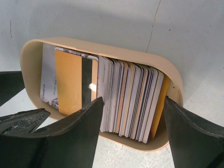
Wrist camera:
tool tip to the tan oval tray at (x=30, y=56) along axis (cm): 6
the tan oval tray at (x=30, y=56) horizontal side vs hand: left
